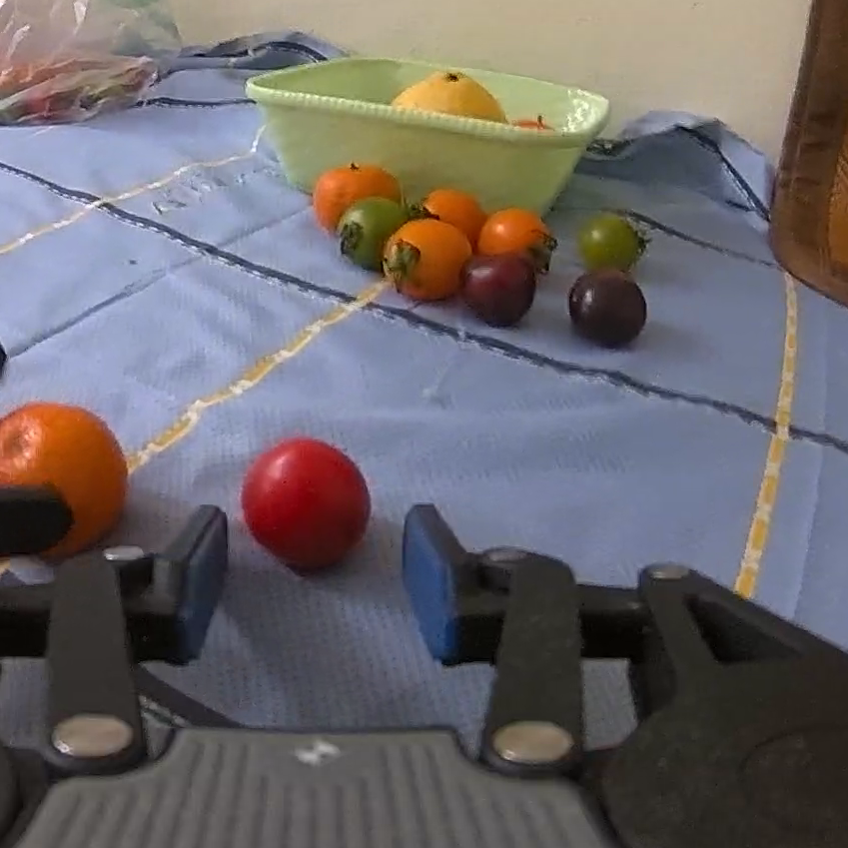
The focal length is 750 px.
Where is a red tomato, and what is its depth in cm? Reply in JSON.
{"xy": [306, 502], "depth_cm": 14.6}
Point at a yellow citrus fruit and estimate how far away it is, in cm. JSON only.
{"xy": [449, 94], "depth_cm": 33.3}
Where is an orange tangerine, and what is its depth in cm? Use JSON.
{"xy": [51, 472], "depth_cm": 15.8}
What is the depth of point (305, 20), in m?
0.526
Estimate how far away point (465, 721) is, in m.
0.132
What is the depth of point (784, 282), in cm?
30.4
